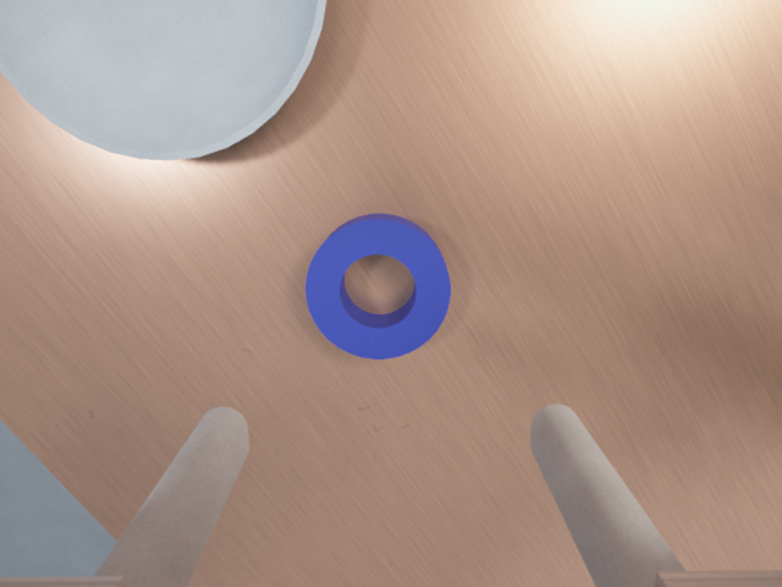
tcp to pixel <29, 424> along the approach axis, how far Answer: ~12.3 centimeters
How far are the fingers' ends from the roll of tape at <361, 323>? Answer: ~10.2 centimeters
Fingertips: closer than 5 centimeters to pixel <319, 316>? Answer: No
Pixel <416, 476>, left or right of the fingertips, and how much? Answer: Right by 1.4 centimeters
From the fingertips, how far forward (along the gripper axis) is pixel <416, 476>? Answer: ~11.8 centimeters
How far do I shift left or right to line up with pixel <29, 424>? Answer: Left by 17.9 centimeters
